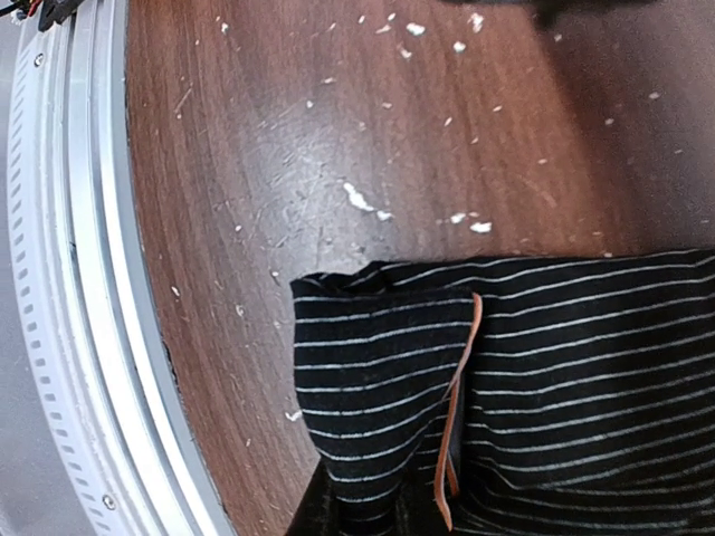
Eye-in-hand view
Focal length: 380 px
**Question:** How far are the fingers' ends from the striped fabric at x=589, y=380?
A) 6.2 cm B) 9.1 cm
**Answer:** A

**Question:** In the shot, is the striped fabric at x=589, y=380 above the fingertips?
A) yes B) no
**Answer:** A

